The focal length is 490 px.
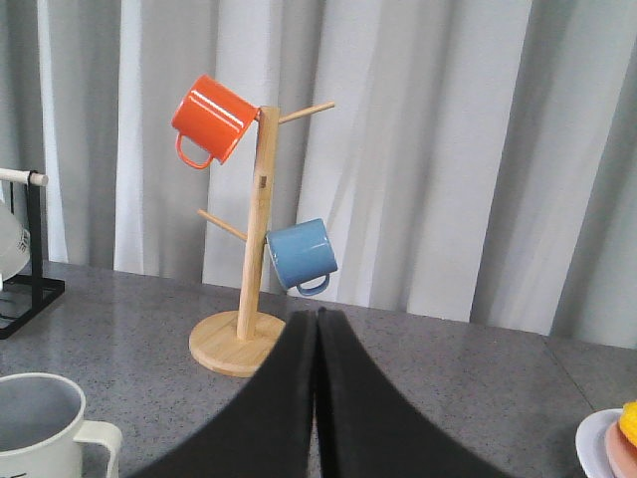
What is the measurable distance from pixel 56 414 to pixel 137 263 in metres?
0.396

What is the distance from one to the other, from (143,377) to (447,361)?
1.189 feet

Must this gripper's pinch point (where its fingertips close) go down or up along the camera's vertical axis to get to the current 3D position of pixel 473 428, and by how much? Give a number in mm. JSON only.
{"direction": "down", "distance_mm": 176}

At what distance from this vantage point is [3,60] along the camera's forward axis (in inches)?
27.01

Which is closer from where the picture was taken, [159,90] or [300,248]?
[300,248]

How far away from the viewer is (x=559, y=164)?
0.641 m

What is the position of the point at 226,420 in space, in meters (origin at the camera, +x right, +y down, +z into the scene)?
(-0.014, 0.027, 0.070)

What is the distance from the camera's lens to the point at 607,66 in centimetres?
59.9

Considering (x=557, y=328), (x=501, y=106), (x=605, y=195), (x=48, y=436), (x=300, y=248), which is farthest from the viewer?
(x=557, y=328)

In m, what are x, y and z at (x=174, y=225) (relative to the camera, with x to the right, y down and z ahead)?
(-0.226, -0.005, 0.747)

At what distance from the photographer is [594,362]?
26.35 inches

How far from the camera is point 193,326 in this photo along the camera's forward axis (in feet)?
2.037

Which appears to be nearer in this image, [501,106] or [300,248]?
[300,248]

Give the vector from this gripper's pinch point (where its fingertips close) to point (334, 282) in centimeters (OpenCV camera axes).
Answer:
(1.8, 4.8, 61.1)

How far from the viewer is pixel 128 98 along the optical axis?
65.9cm

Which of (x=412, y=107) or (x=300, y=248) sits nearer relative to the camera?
(x=300, y=248)

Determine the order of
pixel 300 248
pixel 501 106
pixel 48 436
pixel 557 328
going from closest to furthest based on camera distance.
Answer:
pixel 48 436 < pixel 300 248 < pixel 501 106 < pixel 557 328

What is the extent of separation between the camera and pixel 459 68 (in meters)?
0.630

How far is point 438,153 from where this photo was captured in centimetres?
66.7

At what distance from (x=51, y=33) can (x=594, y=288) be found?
2.727 feet

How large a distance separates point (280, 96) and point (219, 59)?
0.094 metres

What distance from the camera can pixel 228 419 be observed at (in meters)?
0.070

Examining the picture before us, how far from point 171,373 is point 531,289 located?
1.635 ft

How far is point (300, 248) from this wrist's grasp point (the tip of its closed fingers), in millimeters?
426

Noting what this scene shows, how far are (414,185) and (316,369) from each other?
2.050 feet

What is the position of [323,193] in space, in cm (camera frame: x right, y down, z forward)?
(0.2, -5.0, 69.0)

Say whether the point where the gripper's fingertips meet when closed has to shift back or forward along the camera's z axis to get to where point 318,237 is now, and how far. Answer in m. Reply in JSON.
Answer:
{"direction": "forward", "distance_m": 0.432}
